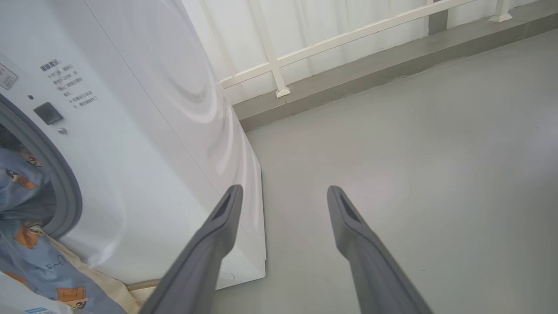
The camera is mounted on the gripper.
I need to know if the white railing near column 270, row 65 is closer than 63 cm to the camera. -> Nope.
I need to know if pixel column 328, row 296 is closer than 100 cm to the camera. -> Yep.
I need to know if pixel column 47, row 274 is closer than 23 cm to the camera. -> Nope.
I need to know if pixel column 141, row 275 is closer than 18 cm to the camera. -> Nope.
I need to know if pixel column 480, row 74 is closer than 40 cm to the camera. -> Nope.
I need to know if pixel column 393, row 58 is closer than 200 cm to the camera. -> Yep.
